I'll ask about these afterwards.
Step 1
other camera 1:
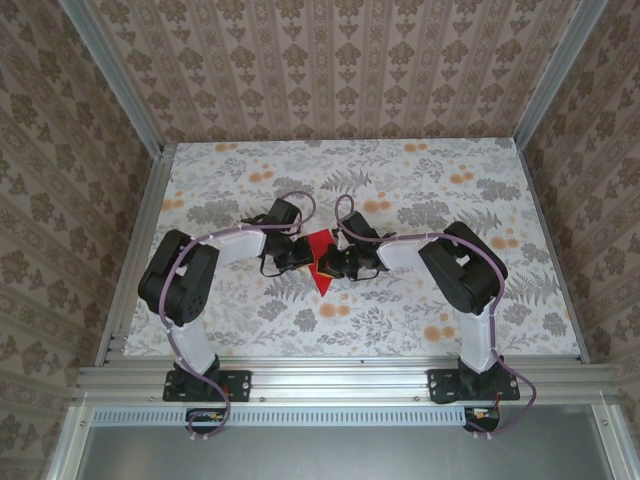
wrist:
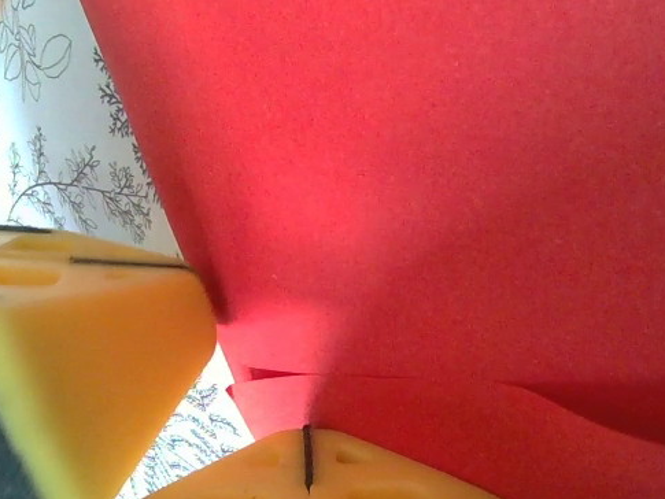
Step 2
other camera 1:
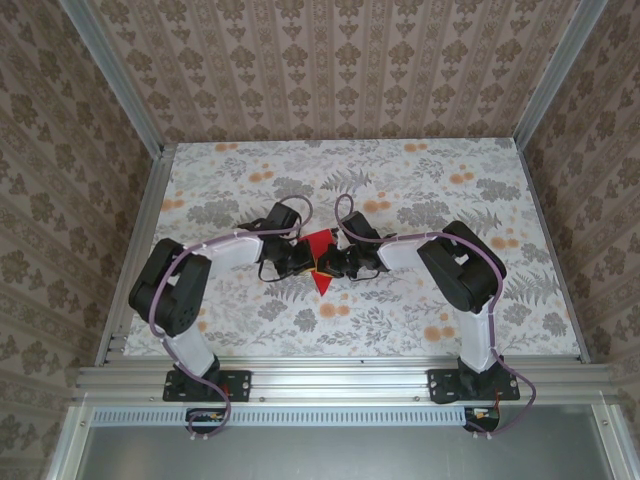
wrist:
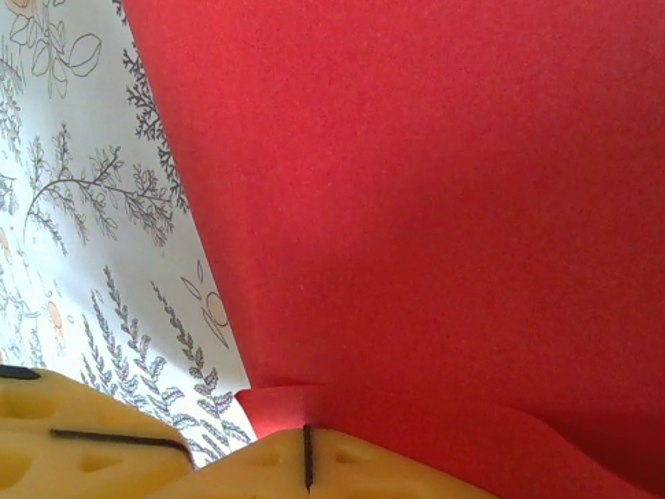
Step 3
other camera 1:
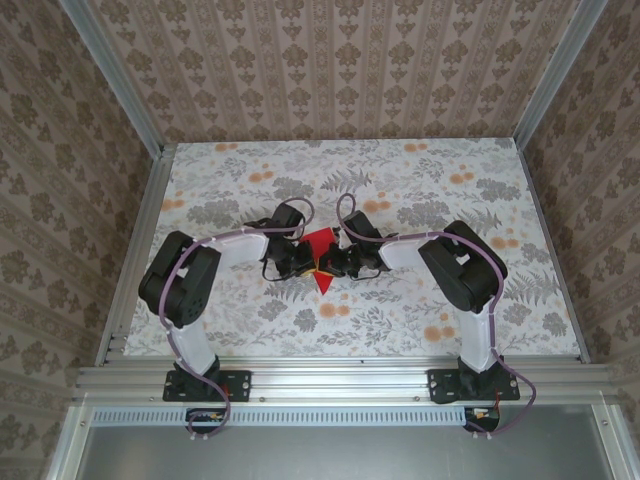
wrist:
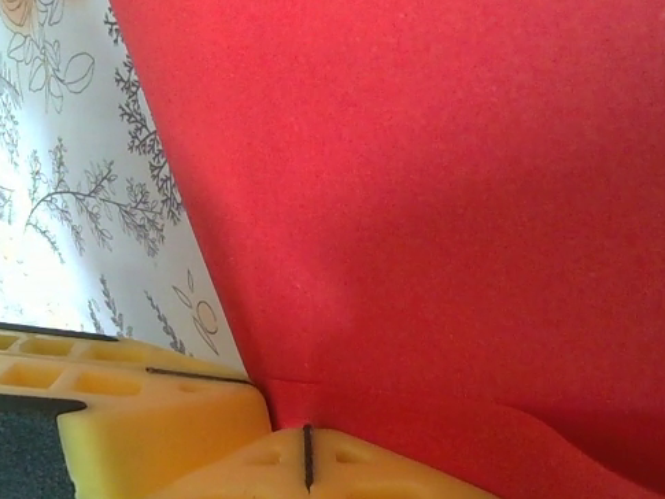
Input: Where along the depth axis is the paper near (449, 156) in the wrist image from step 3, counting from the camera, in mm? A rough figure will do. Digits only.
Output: 59
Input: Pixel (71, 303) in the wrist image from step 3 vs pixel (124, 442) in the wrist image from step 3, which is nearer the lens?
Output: pixel (124, 442) in the wrist image from step 3
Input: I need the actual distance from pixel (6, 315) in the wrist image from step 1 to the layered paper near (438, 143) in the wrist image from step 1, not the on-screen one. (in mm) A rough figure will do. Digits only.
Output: 53
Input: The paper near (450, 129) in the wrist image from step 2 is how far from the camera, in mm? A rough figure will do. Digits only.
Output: 58
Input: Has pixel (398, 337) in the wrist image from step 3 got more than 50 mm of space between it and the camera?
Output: yes
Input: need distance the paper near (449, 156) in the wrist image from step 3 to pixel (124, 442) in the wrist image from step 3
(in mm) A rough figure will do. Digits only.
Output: 57
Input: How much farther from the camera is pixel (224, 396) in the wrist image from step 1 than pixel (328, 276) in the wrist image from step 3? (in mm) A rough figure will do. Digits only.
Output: 34
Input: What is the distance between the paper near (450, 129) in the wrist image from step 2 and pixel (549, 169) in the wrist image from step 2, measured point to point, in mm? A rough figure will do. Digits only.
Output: 11
